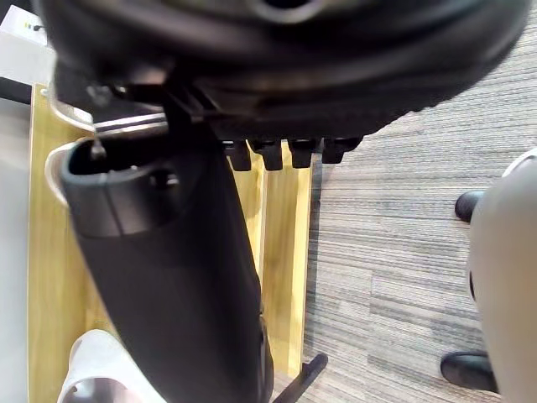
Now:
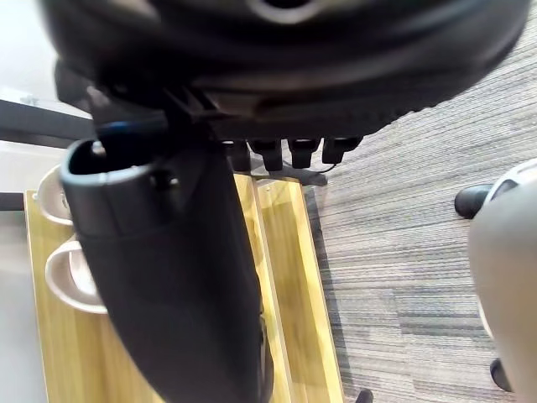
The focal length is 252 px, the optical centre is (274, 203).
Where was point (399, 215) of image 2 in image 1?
[399, 203]
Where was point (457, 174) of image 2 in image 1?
[468, 175]
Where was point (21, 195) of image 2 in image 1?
[30, 88]
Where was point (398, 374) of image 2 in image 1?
[356, 346]
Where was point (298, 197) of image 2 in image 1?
hidden
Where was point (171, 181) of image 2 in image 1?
on the gripper
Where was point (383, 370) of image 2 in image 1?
[343, 340]
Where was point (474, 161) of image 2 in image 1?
[488, 167]
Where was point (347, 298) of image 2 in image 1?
[328, 271]
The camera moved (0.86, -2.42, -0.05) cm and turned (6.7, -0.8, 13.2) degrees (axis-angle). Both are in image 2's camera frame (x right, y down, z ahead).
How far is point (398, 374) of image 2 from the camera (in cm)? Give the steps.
In image 1: (356, 346)
Lens distortion: small
With the camera's turn undone = (356, 346) rotated by (-6.7, 0.8, -13.2) degrees = (403, 363)
Parallax in y = 363 - 374 = -11 px
Pixels from centre = 363 - 203 = 160 px
Depth = (focal length · move down - pixels from centre · move ahead) / parallax = (252 · (-2.42) - 160 · (-0.05)) / (-11) = (-609.84 - (-8)) / (-11) = -601.84 / (-11) = 54.7 cm
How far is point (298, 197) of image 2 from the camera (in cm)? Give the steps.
In image 1: hidden, so can't triangulate
Depth ≈ 58.4 cm
